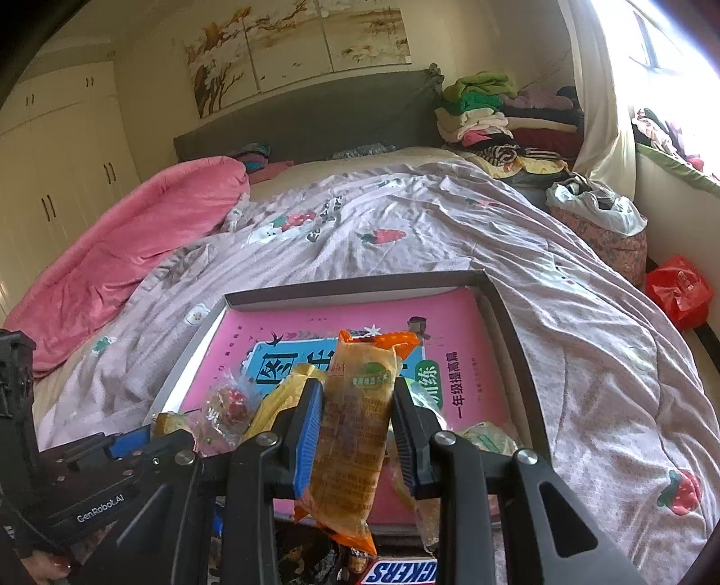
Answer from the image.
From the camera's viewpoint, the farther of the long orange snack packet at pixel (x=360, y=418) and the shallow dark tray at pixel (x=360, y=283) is the shallow dark tray.
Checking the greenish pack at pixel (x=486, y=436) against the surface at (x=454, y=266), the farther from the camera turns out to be the surface at (x=454, y=266).
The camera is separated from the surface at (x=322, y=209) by 0.577 meters.
